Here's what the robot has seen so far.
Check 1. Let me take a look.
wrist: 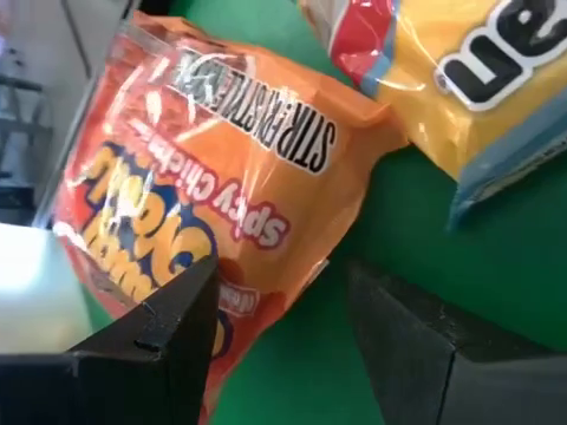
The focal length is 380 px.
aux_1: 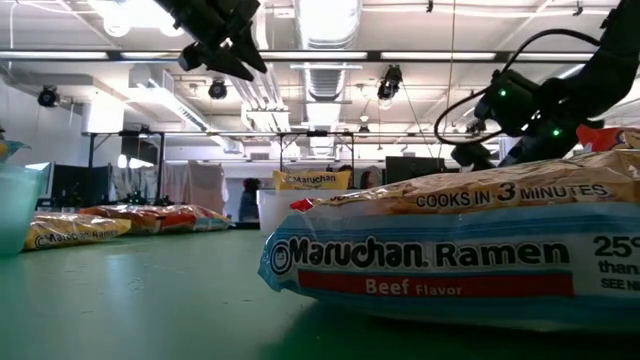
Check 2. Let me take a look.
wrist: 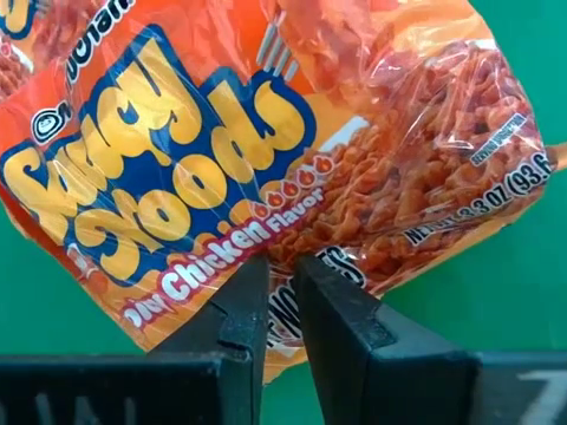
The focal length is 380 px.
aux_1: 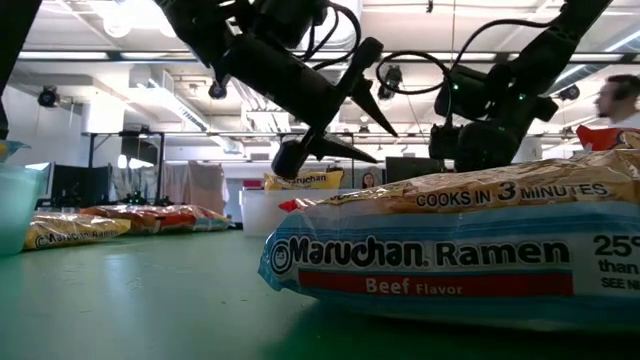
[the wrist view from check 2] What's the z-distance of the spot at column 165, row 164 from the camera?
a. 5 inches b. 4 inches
b
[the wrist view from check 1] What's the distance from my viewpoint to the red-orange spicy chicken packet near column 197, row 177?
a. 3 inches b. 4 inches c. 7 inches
b
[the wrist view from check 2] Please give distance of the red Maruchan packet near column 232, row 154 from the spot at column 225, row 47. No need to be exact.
1 inch
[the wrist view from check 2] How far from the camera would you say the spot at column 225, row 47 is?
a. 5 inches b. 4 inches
b
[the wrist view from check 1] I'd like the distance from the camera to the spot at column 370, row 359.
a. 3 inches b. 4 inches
b
